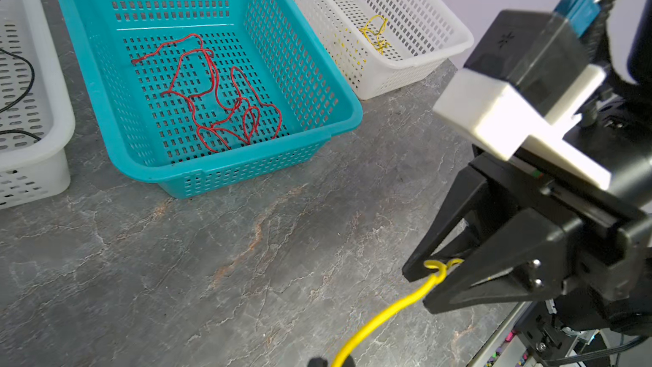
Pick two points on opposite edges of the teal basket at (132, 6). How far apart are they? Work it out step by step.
Physical size: about 26.6 cm
Opposite edges: (88, 90), (306, 22)
Apparent size = sqrt((306 - 88)^2 + (90 - 22)^2) = 228 px
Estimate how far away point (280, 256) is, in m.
0.348
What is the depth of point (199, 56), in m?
0.442
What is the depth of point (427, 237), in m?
0.186
